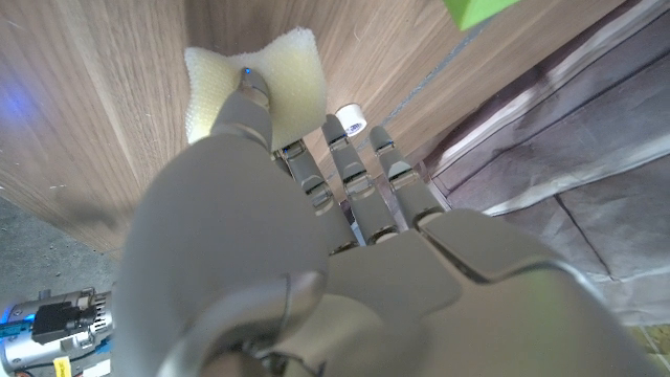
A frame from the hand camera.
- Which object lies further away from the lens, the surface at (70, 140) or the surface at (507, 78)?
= surface at (507, 78)
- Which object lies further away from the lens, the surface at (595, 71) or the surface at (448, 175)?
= surface at (448, 175)
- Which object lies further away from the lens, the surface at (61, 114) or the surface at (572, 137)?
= surface at (572, 137)
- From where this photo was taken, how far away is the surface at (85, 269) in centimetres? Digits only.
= 64.2
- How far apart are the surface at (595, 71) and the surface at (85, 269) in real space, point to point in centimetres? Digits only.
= 120.7
